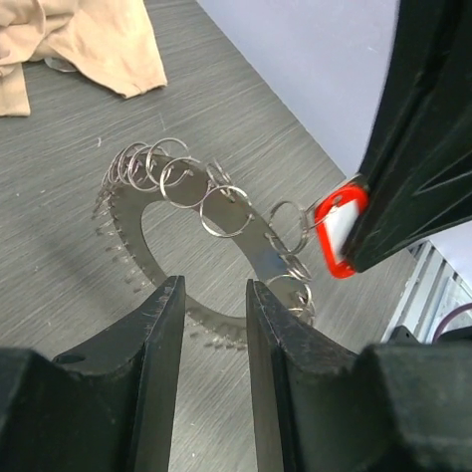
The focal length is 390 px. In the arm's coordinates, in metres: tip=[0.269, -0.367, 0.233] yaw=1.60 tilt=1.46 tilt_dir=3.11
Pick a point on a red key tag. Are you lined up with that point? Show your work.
Red key tag: at (342, 208)
Where the gripper would land if lowered straight down: (86, 388)
Error right in the image ~ 0.030 m
Error up in the image ~ 0.020 m
Image right, in the arm's axes = (cos(yaw), sin(yaw)) = (cos(1.60), sin(1.60)) = (-0.029, 1.000)
Image up, in the arm's axes = (-sin(yaw), cos(yaw)) = (-1.000, -0.029)
Move = error right * image right + error up * image up = 0.030 * (-0.029, 1.000) + 0.020 * (-1.000, -0.029) = (-0.021, 0.029) m
New position = tip + move = (0.269, -0.367) + (-0.021, 0.029) = (0.248, -0.338) m
Length of the move = sqrt((-0.021)**2 + 0.029**2) = 0.036 m
Lined up (within 0.02 m)? 0.036 >= 0.02, so no
